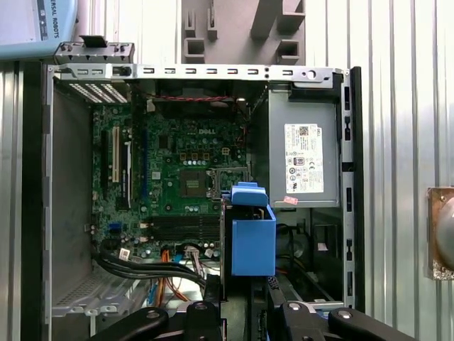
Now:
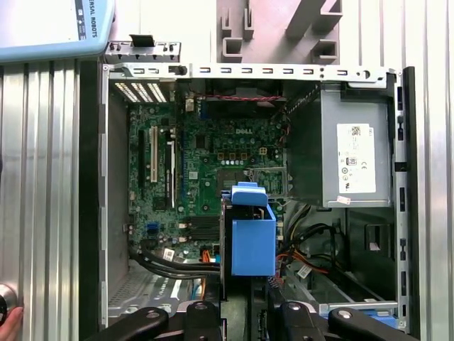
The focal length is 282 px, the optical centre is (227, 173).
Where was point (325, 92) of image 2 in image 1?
[272, 92]
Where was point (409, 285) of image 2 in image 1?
[355, 286]
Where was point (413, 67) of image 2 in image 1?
[359, 67]
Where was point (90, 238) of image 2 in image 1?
[33, 238]
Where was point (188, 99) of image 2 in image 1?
[149, 100]
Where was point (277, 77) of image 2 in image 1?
[221, 77]
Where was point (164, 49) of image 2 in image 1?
[115, 50]
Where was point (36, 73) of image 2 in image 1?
out of view
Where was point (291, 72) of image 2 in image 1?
[236, 72]
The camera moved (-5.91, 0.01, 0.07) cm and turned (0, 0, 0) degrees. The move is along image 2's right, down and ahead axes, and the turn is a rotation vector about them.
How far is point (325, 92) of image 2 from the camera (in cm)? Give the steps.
Same point in image 1: (272, 92)
Lens distortion: small
With the camera's turn undone = (272, 92) rotated by (0, 0, 0) degrees = (272, 92)
Disparity in x = 272 - 325 = -53 px
Pixels from centre = 272 - 227 = 45 px
Depth = (focal length * move right - pixels from centre * move ahead) / disparity = (282 * (-5.91) - 45 * 0.07) / (-53) = (-1666.62 - 3.15) / (-53) = -1669.77 / (-53) = 31.5 cm
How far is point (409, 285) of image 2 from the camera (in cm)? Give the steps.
Same point in image 1: (355, 286)
Lens distortion: small
With the camera's turn undone = (355, 286) rotated by (0, 0, 0) degrees = (355, 286)
Disparity in x = 355 - 409 = -54 px
Pixels from centre = 355 - 227 = 128 px
Depth = (focal length * move right - pixels from centre * move ahead) / disparity = (282 * (-5.91) - 128 * 0.07) / (-54) = (-1666.62 - 8.96) / (-54) = -1675.58 / (-54) = 31.0 cm
